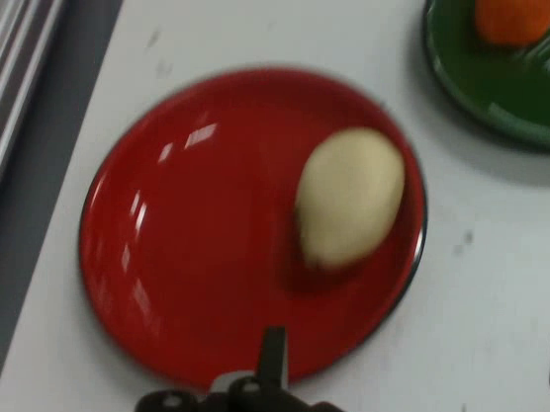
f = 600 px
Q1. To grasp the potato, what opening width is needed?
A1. around 6.8 cm

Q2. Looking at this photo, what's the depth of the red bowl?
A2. around 45.0 cm

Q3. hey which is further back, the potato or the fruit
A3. the fruit

